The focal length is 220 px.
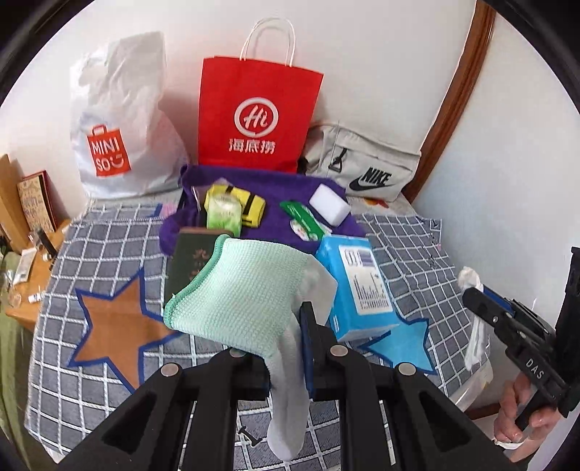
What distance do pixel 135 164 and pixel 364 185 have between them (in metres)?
0.513

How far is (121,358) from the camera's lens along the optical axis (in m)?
0.202

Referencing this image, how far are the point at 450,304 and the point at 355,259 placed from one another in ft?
0.973

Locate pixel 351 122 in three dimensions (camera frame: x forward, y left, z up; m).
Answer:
(0.533, -0.183, 0.364)

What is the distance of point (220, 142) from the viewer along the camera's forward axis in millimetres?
403

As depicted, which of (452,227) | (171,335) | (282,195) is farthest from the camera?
(452,227)

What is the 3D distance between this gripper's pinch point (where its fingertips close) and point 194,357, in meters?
0.184

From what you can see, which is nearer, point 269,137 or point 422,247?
point 269,137

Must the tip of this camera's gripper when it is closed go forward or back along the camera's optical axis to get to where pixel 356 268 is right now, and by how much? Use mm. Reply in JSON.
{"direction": "forward", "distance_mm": 185}

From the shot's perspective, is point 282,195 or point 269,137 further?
point 282,195

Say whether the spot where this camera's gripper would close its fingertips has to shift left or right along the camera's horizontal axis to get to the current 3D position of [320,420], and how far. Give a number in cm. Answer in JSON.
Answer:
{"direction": "right", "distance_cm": 4.3}

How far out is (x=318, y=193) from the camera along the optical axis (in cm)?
44.8

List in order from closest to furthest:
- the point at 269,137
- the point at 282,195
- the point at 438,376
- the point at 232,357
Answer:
the point at 232,357
the point at 438,376
the point at 269,137
the point at 282,195

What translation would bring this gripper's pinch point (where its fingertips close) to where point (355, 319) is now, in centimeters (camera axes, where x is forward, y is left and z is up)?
(13.4, -8.8, -5.0)

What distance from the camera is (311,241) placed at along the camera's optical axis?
1.189ft

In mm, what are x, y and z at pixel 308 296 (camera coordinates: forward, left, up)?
(123, -13, -25)

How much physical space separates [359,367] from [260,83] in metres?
0.434

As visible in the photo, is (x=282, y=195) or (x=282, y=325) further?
(x=282, y=195)

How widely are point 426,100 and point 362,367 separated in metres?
0.792

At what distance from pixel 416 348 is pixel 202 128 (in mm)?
566

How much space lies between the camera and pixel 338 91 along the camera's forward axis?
17.86 inches

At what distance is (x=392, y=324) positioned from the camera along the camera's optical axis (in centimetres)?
27.4

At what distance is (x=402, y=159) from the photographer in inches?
20.35

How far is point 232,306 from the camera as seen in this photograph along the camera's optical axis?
0.098m

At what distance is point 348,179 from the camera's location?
511mm

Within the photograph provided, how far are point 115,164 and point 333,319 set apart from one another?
1.452 feet

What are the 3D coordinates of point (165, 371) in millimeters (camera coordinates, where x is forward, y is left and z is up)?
(63, 44, -43)
